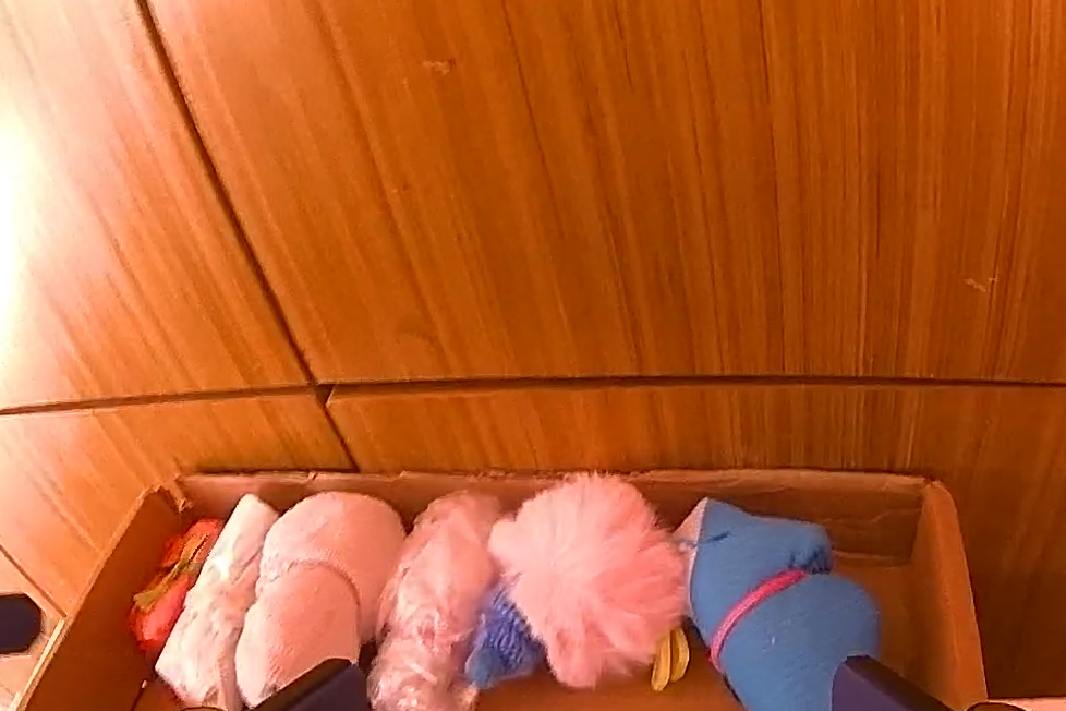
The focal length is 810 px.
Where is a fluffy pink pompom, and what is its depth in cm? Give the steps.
Position in the image: (588, 583)
Endpoints: (523, 624), (668, 532)
Apparent size = sqrt((668 - 523)**2 + (624 - 532)**2) = 172 px
Physical size ~ 5.3 cm
Distance from the camera = focal length * physical size / apparent size = 810 * 5.3 / 172 = 25.0 cm
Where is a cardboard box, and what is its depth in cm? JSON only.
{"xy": [953, 611], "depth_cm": 21.6}
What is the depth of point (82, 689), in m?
0.252
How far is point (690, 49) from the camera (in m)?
0.163
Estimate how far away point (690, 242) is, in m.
0.200
